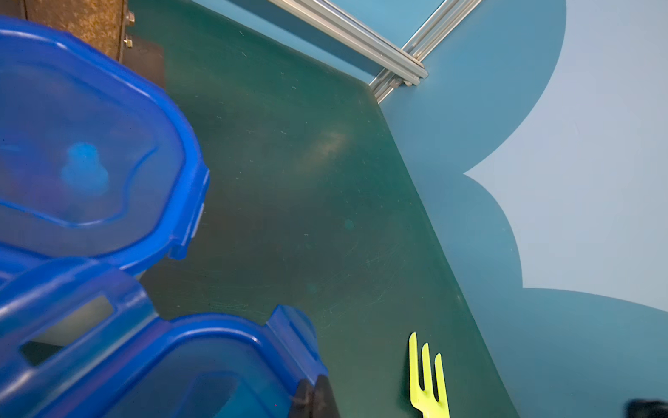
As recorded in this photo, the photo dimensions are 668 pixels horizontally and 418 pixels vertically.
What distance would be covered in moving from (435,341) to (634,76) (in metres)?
0.410

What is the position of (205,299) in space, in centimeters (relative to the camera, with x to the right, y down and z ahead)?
(-10.1, 6.7, 21.4)

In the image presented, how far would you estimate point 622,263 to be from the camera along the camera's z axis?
411mm

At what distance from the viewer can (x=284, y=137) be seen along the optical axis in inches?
13.89

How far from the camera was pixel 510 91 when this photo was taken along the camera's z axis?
19.57 inches

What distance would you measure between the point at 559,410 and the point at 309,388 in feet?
1.779

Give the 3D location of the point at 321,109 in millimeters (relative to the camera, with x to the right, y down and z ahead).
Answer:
(-20, -137, 433)

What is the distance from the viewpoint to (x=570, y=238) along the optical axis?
444 mm

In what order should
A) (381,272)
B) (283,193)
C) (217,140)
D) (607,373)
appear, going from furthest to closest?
(607,373), (381,272), (283,193), (217,140)

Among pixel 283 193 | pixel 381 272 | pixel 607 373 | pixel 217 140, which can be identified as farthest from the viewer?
pixel 607 373

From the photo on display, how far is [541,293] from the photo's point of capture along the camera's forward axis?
462mm

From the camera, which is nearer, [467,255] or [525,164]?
[525,164]

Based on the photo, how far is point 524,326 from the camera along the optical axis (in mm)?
472

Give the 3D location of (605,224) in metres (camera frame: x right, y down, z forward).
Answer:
(0.368, 0.020, 0.422)

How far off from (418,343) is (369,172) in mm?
231

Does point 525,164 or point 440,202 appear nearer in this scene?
point 525,164

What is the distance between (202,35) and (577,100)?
0.512m

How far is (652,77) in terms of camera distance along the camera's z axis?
401 mm

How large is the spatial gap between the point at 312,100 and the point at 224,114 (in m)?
0.157

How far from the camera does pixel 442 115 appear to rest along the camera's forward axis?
22.19 inches

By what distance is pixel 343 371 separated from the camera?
0.271 meters

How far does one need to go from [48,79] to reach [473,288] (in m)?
0.569

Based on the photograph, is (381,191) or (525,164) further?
(525,164)
